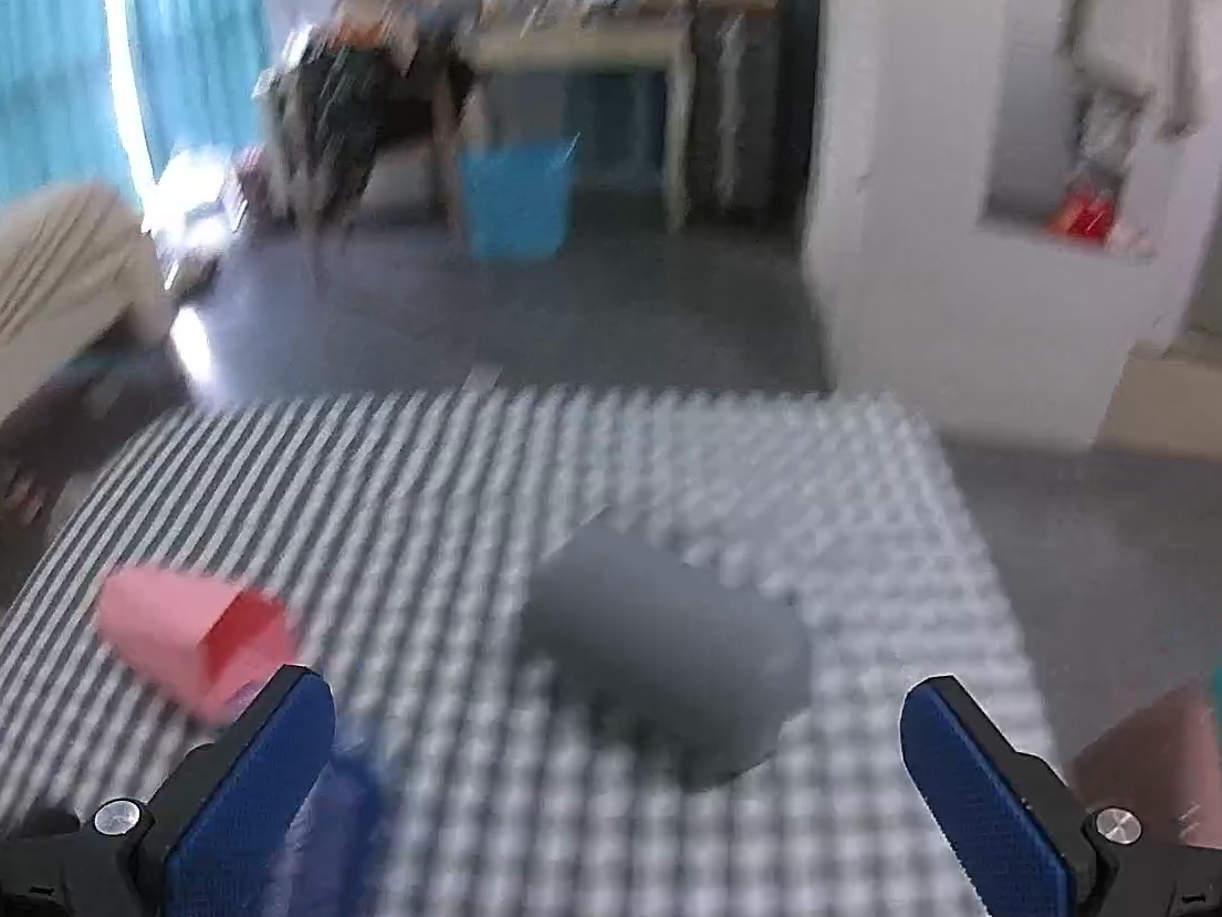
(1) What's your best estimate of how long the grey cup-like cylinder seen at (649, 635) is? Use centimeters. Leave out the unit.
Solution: 10.7
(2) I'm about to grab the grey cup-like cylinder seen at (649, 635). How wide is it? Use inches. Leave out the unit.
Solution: 2.5
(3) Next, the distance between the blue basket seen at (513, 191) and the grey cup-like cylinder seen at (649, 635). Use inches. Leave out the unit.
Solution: 73.8
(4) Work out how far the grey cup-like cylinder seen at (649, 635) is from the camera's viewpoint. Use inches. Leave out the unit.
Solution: 9.5
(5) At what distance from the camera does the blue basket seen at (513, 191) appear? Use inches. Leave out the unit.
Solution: 73.0
